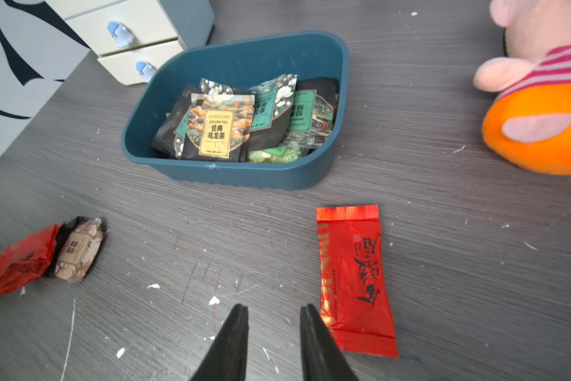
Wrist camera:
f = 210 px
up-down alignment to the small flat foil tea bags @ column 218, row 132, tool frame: Up: 38 millimetres
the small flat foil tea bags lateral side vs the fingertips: Left
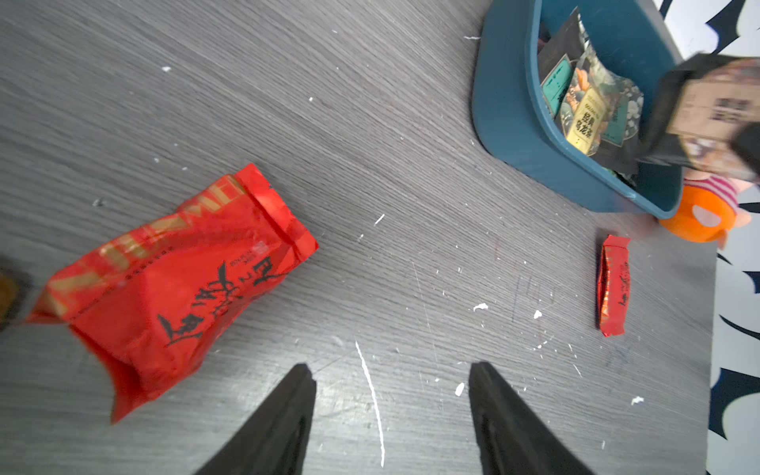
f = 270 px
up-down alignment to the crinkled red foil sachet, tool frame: Up: 21 millimetres
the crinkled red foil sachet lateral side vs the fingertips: Left
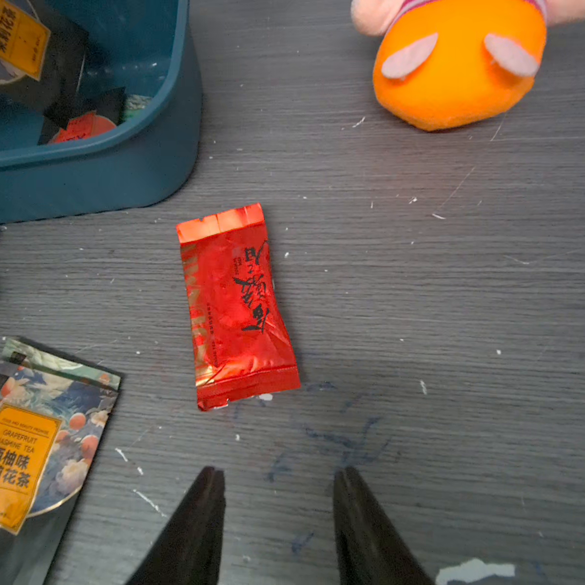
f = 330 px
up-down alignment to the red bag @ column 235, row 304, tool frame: Up: 4 millimetres
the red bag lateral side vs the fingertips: Left
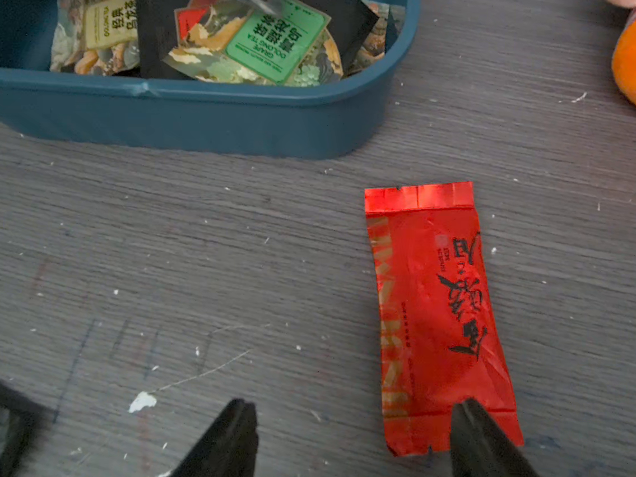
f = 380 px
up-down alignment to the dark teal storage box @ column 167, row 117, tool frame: Up: 44 millimetres
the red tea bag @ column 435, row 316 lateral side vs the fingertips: Right
